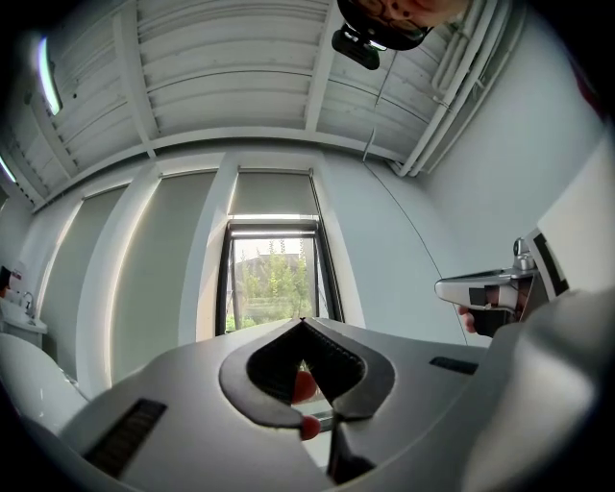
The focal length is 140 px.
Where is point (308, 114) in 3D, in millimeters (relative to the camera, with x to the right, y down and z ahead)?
(28, -1186, 1048)

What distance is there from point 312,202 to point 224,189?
72.7cm

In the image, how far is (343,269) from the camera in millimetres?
859

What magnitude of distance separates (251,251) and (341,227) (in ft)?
2.398

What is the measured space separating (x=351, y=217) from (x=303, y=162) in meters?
0.833

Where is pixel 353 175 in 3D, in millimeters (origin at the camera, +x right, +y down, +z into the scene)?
(449, -672, 1265)

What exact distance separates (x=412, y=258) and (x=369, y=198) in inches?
22.88

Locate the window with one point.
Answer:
[274, 280]

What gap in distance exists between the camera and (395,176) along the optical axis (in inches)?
59.58

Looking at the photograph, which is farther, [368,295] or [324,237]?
[324,237]

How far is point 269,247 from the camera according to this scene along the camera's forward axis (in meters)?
1.179

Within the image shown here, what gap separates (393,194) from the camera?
125.8cm

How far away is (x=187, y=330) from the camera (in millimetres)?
461

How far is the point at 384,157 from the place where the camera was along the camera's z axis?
146.1 cm

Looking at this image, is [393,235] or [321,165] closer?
[393,235]

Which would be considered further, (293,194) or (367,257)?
(293,194)

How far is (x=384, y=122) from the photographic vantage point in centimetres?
123.5

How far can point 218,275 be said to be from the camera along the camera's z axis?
83.8 centimetres
